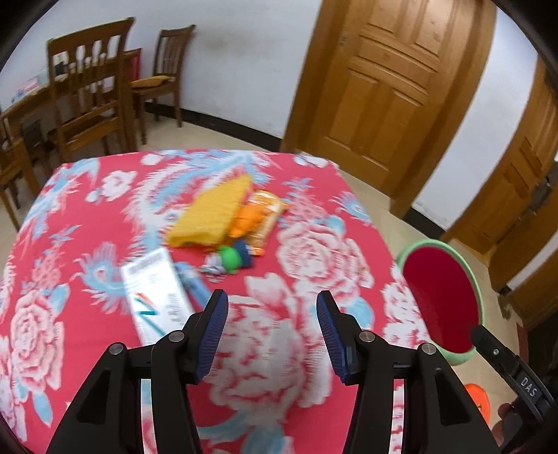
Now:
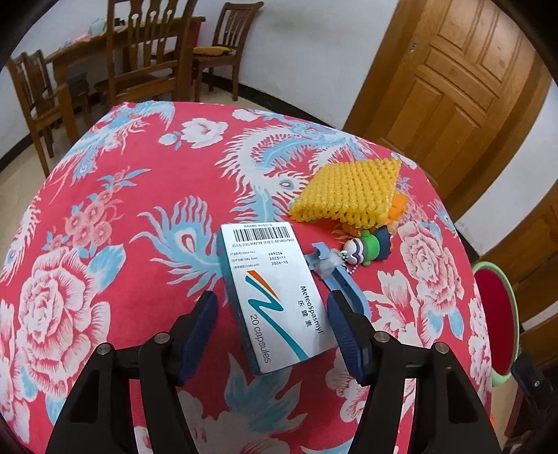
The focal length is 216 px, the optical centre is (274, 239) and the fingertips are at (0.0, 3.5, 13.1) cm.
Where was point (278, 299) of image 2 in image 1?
[155, 307]
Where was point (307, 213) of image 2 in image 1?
[177, 240]
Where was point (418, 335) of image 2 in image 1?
[296, 331]
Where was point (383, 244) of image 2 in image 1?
[243, 253]
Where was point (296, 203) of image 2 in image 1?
[169, 234]
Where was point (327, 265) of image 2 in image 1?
[186, 279]
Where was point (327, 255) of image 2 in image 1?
[183, 272]
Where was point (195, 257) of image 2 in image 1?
[106, 285]
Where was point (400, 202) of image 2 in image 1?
[249, 213]
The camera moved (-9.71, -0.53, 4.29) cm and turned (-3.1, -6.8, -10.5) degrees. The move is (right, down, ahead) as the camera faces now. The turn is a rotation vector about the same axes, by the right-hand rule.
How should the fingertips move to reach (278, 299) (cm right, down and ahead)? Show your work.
Same point in image 1: (155, 307)
Lens distortion: too large to triangulate
Estimated depth ~ 11.7 cm
Right of the camera = (x - centre x) * depth / focal length = (278 - 274) * 11.7 / 216 = 0.2 cm
Down from the camera = (y - centre y) * depth / focal length = (299 - 239) * 11.7 / 216 = 3.2 cm
Offset = (right, down, depth) - fingertips = (0.2, 3.2, 11.7) - (0.0, 3.5, 13.1) = (0.2, -0.3, -1.4) cm
Would the fingertips close on that exact spot? yes
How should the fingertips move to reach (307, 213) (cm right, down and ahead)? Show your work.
Same point in image 1: (177, 240)
Lens distortion: too large to triangulate
Estimated depth ~ 16.9 cm
Right of the camera = (x - centre x) * depth / focal length = (307 - 274) * 16.9 / 216 = 2.6 cm
Down from the camera = (y - centre y) * depth / focal length = (213 - 239) * 16.9 / 216 = -2.0 cm
Offset = (right, down, depth) - fingertips = (2.6, -2.0, 16.9) - (0.0, 3.5, 13.1) = (2.6, -5.5, 3.8) cm
Would the fingertips close on that exact spot? no
